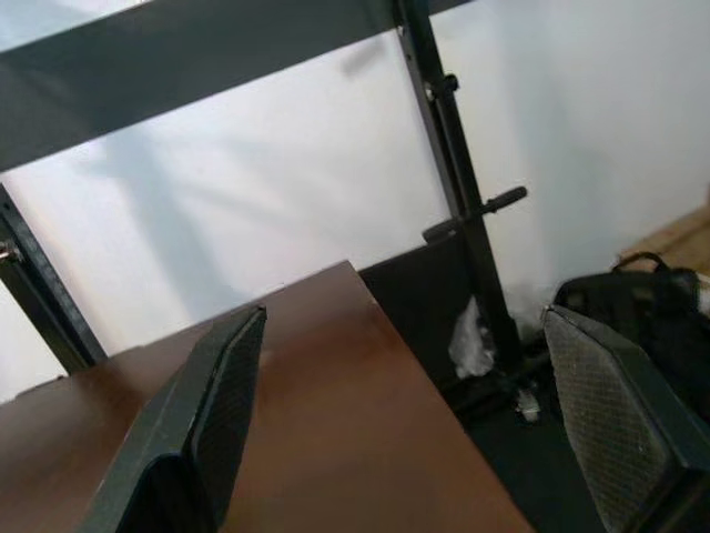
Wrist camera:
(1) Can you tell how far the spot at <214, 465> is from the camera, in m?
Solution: about 0.076 m
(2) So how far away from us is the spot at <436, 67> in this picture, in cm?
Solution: about 81.6 cm
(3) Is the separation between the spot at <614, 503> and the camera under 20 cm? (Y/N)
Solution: Y
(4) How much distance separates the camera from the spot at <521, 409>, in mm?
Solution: about 1012 mm
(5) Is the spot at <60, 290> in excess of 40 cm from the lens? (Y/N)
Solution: Y
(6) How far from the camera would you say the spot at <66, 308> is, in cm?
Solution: about 83.6 cm
